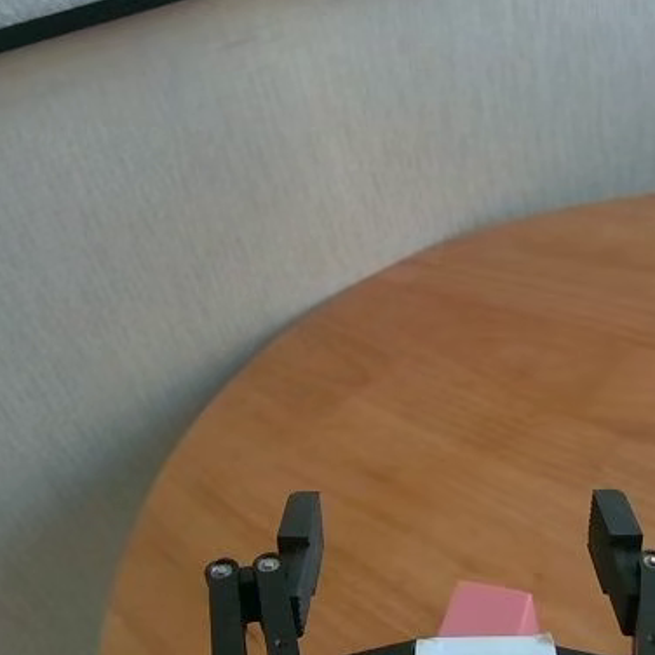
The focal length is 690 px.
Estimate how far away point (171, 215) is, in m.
0.47
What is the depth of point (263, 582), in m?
0.14
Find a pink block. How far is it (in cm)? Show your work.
Position in the image: (481, 610)
Edge pixels: (446, 609), (533, 607)
Span in pixels = sqrt((533 - 446)^2 + (609 - 607)^2) = 87 px
Physical span ≈ 3.3 cm
Depth = focal length * physical span / span in pixels = 690 * 3.3 / 87 = 26.2 cm
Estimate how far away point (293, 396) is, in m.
0.46
